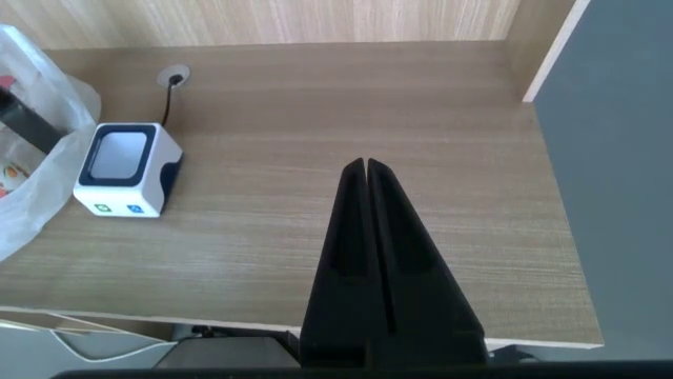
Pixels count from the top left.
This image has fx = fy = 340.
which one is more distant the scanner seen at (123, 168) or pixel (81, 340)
Pixel (81, 340).
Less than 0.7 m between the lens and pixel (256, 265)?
Yep.
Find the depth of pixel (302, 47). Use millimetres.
612 mm.
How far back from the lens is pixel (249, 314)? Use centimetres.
38.3 cm.
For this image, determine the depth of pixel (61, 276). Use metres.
0.420 m.
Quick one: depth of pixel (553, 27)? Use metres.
0.428 m.
